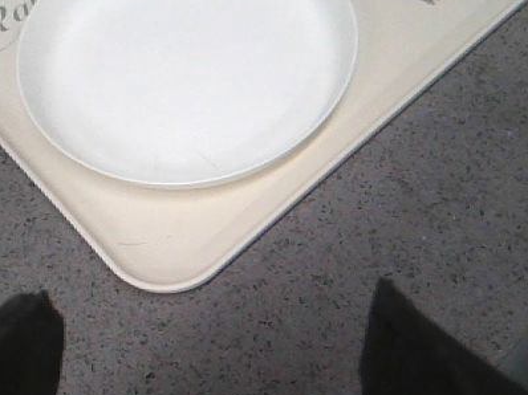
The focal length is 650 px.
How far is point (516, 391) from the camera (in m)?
0.082
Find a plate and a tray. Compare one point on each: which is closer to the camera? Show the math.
Plate: pixel (186, 53), depth ≈ 36.8 cm
Tray: pixel (165, 239), depth ≈ 31.6 cm
Depths: 31.6 < 36.8
Closer to the camera: tray
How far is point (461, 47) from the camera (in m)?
0.349
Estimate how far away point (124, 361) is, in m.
0.290
